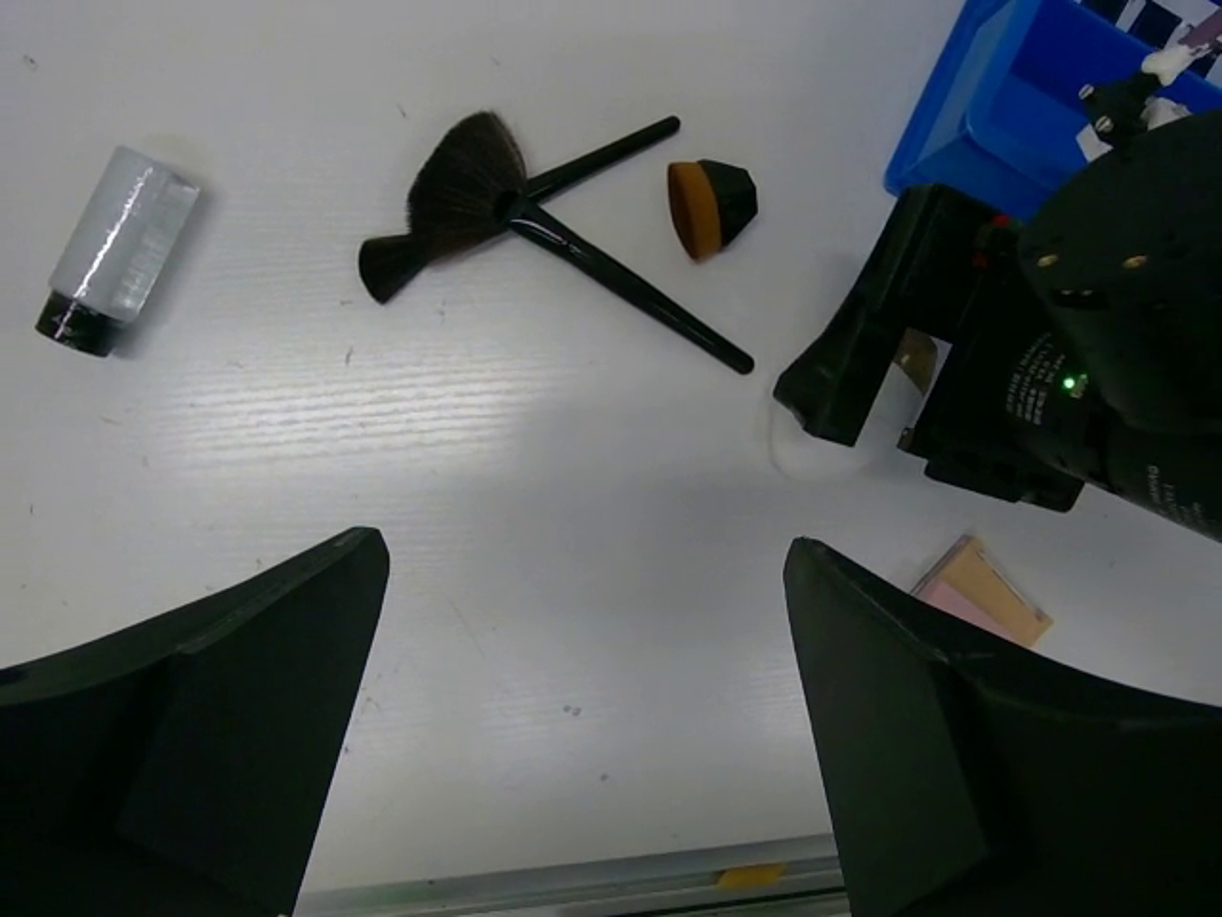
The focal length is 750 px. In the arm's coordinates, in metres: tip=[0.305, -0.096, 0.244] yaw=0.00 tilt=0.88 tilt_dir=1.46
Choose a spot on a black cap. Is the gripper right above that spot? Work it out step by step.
Black cap: at (79, 325)
Spot straight below the gripper: (542, 494)
Error right in the image ≈ -0.203 m
Error up in the image ≈ 0.076 m
Image right, in the arm's axes = (cos(yaw), sin(yaw)) = (cos(0.00), sin(0.00)) = (1.000, 0.000)
Image up, in the arm's axes = (-sin(yaw), cos(yaw)) = (0.000, 1.000)
Move = error right · image right + error up · image up = -0.203 · (1.000, 0.000) + 0.076 · (0.000, 1.000) = (-0.203, 0.076) m
Target = tip + move = (0.305, -0.096) + (-0.203, 0.076) = (0.102, -0.020) m
Length of the move = √((-0.203)² + 0.076²) = 0.217 m
Lined up (within 0.02 m)? 0.217 ≥ 0.02, so no
